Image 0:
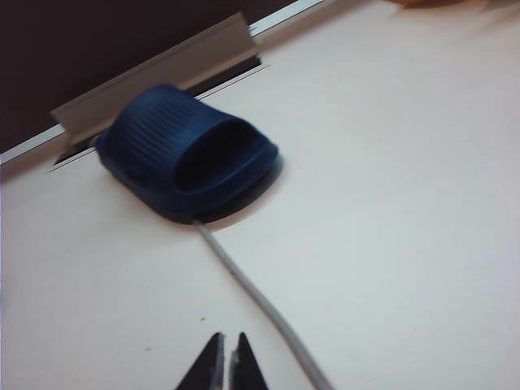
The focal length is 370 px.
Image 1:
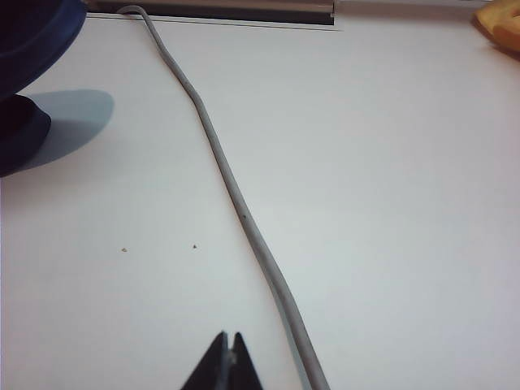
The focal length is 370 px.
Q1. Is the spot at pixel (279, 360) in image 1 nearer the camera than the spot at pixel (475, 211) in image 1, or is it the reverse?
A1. spot at pixel (279, 360) in image 1

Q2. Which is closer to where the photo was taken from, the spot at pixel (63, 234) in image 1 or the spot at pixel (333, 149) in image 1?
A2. spot at pixel (63, 234) in image 1

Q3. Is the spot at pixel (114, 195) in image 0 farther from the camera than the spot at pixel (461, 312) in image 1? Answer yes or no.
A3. yes

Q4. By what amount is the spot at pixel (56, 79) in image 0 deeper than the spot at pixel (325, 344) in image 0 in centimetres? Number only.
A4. 43.6

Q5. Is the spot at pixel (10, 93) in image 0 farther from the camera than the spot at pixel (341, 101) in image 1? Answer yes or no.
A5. yes

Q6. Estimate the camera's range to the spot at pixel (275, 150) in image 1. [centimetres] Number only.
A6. 29.8

